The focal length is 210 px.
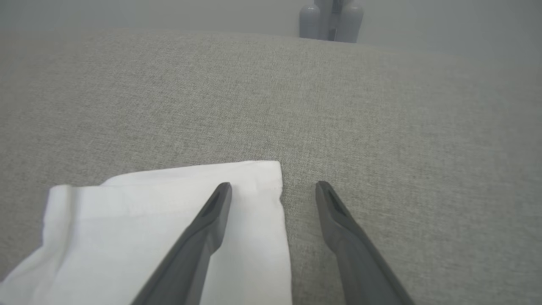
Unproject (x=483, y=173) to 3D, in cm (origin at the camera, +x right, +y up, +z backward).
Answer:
(11.2, -0.2, -10.6)

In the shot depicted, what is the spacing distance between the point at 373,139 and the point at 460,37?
0.427 meters

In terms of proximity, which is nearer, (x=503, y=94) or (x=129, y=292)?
(x=129, y=292)

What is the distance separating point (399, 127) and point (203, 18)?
0.455 meters

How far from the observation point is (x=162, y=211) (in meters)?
0.106

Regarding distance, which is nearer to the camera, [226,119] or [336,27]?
[226,119]

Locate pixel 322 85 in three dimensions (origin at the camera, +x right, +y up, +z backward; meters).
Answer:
(0.034, 0.057, -0.141)

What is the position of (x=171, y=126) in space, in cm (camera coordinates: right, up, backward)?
(-6.3, 2.7, -13.2)

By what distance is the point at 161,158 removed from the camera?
12.1 centimetres

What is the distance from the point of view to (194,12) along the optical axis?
0.403 meters

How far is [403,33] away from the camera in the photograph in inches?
14.90

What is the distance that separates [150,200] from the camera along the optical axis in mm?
108

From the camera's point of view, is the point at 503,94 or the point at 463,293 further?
the point at 503,94

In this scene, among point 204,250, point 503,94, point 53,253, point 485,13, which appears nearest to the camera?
point 204,250

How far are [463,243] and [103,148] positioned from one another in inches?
7.95

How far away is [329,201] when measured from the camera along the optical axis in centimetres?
8.9

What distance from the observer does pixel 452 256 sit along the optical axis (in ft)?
0.296

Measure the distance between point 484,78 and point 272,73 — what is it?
0.148 meters

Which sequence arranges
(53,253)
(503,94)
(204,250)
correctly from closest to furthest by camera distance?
(204,250)
(53,253)
(503,94)

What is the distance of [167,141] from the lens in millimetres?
127

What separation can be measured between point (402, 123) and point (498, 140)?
0.176 feet

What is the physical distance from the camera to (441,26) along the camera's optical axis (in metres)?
0.349

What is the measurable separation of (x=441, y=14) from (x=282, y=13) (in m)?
0.271
